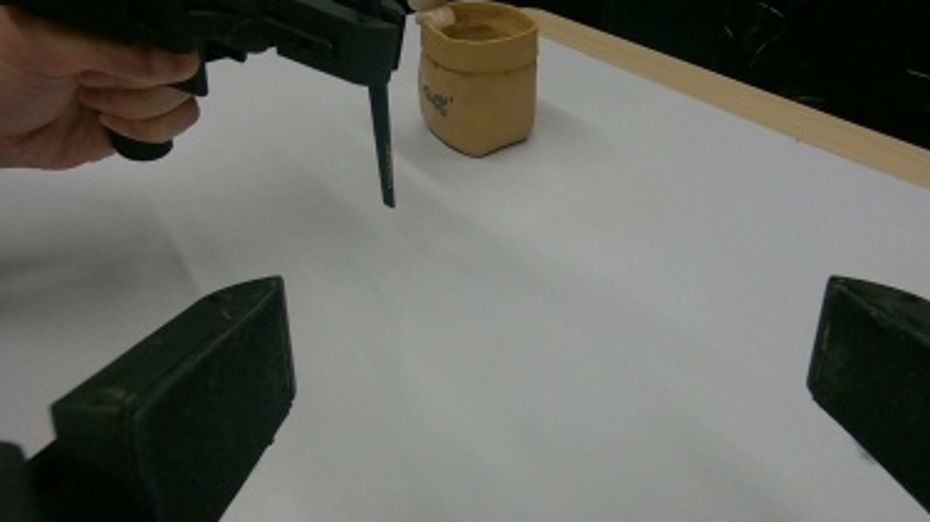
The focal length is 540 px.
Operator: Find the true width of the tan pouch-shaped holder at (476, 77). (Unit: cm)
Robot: Close to 7.5 cm.
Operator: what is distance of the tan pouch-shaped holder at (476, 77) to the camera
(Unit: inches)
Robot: Around 12.5 in.
